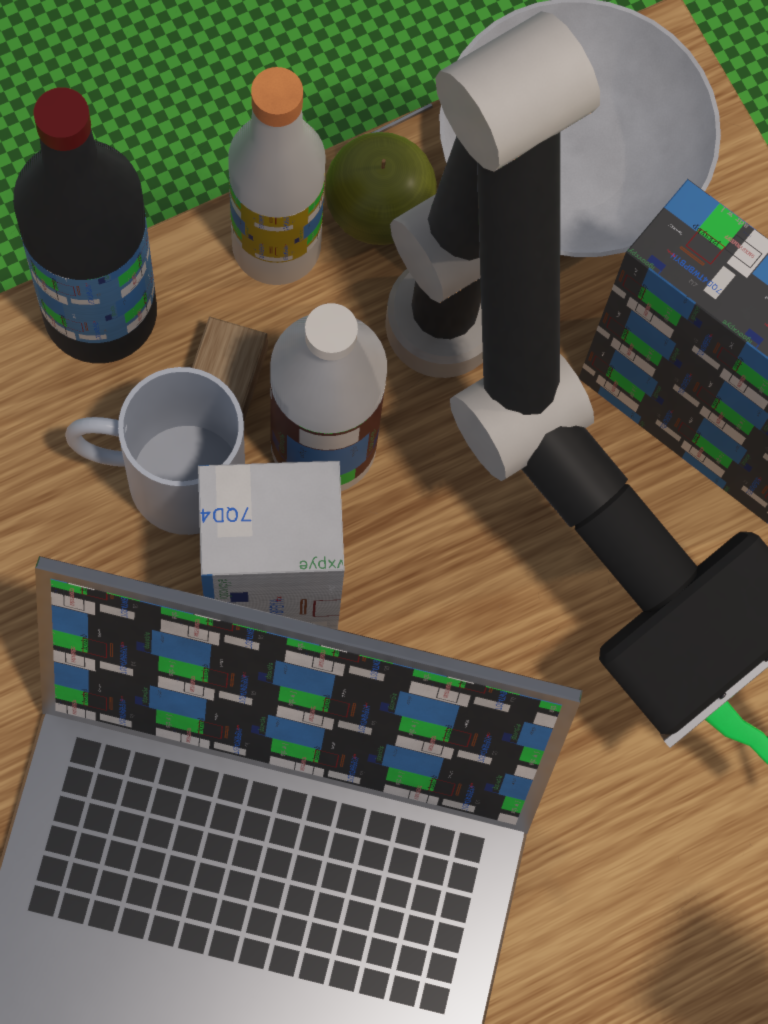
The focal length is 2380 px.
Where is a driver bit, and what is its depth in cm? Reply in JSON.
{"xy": [404, 118], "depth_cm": 162.6}
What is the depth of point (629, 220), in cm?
160.1
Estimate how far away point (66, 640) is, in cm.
139.8
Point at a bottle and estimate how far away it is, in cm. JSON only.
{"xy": [327, 392], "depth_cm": 139.0}
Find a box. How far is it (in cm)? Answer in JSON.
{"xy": [273, 538], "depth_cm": 137.9}
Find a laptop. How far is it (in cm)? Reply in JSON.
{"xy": [261, 817], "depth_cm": 148.1}
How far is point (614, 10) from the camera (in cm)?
160.4
